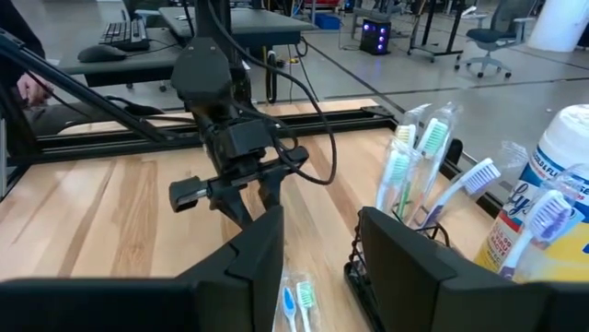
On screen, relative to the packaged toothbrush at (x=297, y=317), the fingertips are higher.
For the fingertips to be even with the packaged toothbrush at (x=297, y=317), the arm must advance 13.4 cm.
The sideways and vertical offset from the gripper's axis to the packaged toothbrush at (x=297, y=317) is 0.8 cm to the left and 19.4 cm down.
